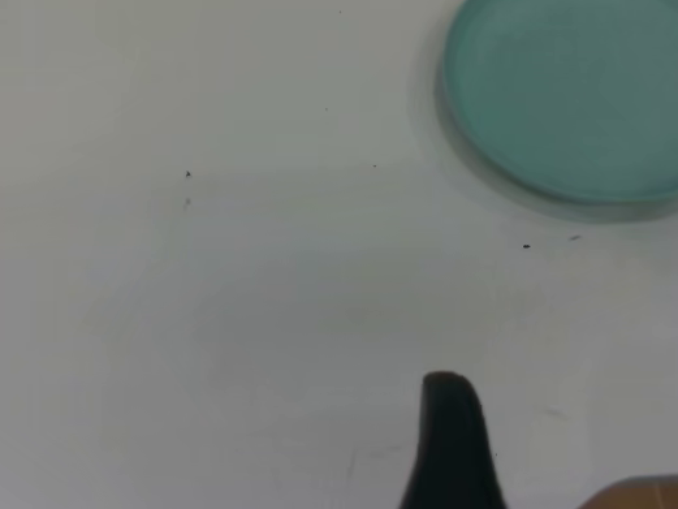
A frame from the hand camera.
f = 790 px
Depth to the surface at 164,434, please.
430 mm or so.
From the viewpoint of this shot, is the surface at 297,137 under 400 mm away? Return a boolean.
False
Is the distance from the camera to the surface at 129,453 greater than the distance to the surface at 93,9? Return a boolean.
False
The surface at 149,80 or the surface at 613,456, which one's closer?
That's the surface at 613,456.
